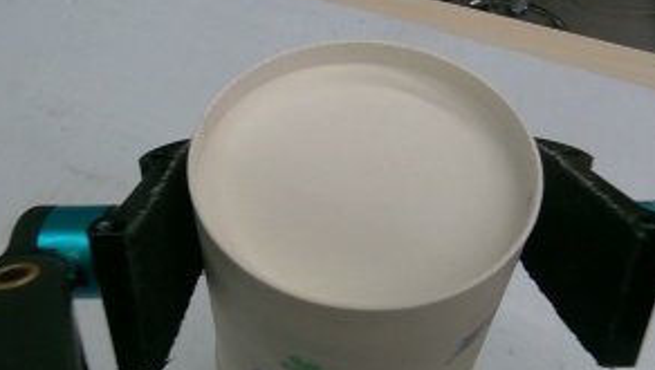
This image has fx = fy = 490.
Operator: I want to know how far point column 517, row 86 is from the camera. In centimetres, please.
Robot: The depth is 36.2 centimetres.
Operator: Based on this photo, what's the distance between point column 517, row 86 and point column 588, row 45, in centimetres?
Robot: Just about 9.7 centimetres.
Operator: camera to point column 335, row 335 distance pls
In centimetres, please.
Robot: 7.4 centimetres.
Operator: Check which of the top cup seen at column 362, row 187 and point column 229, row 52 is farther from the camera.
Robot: The farther one is point column 229, row 52.
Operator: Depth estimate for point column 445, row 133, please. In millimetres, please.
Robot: Its depth is about 97 millimetres.
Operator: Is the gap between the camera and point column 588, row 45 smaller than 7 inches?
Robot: No
